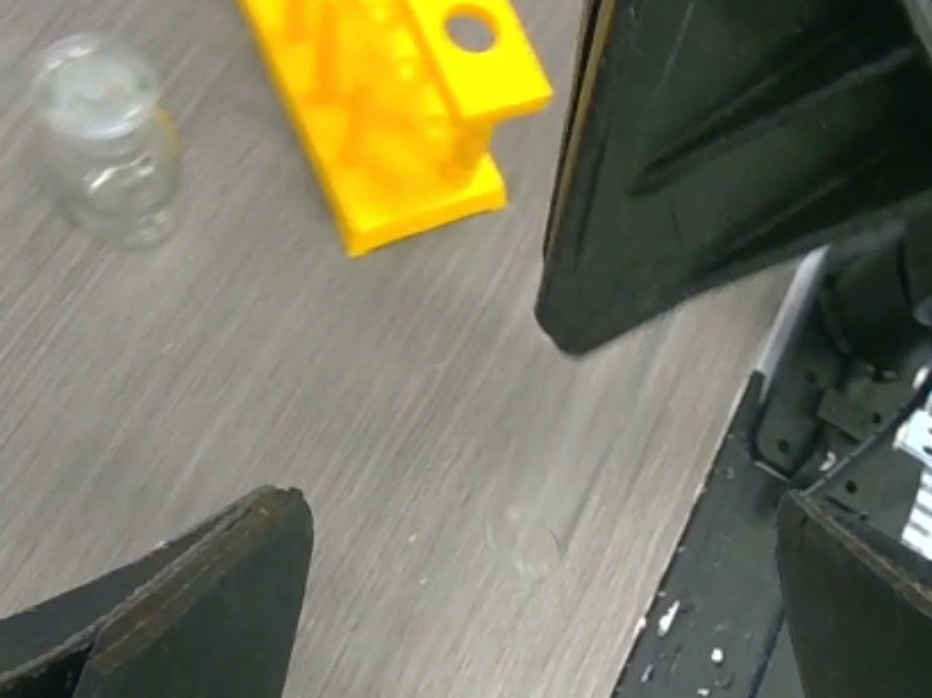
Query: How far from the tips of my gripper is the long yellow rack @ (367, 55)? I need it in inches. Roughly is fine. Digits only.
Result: 12
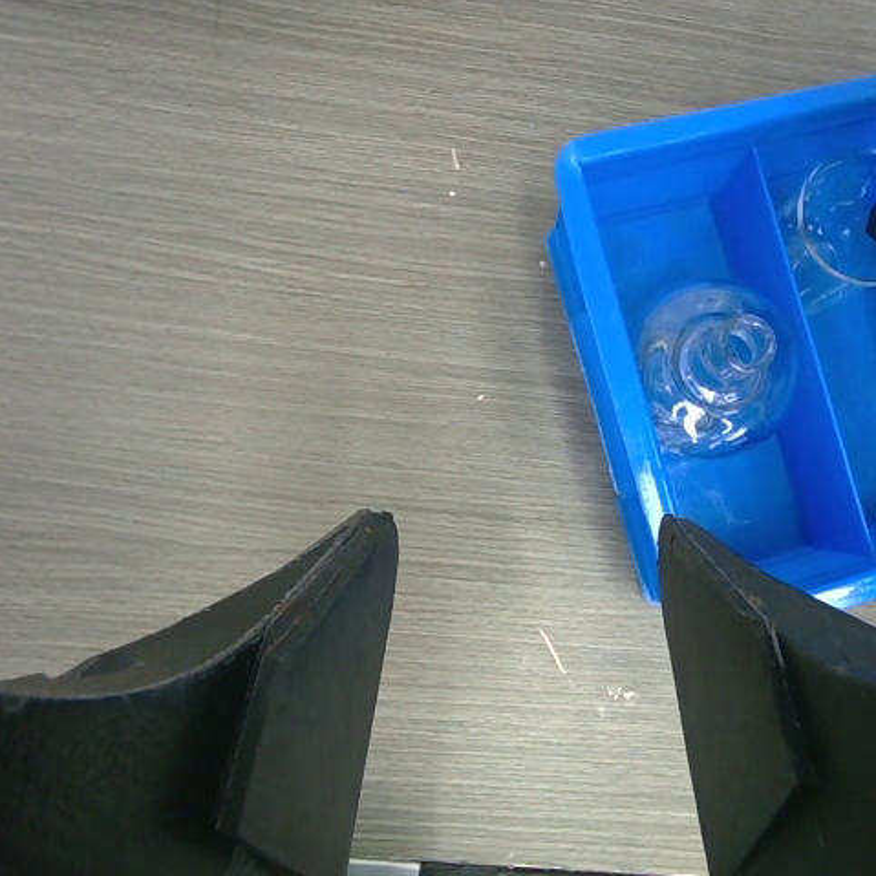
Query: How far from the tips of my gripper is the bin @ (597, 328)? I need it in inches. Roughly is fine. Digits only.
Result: 5
